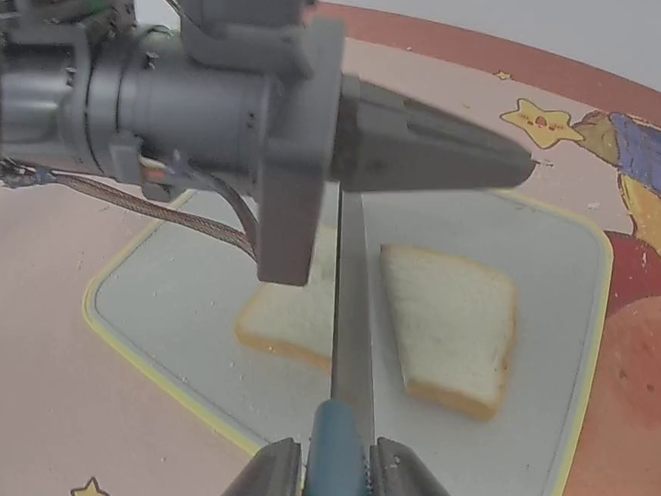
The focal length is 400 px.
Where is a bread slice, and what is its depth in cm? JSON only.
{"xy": [454, 310], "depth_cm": 17.5}
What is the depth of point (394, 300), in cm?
18.3
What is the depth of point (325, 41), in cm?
12.6
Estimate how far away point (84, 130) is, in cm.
10.8
